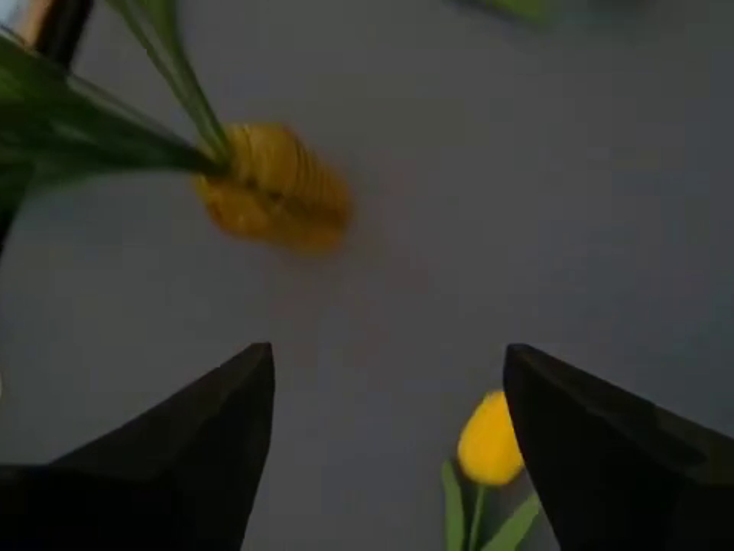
1. If you measured straight from the spot at (26, 412) to the yellow tulip seen at (490, 438) with a ruler, what would you get?
Approximately 457mm.
2. How far back from the lens is the spot at (419, 360)?
About 297mm.
3. The yellow tulip seen at (490, 438) or the spot at (107, 195): which one is nearer the camera?
That's the yellow tulip seen at (490, 438).
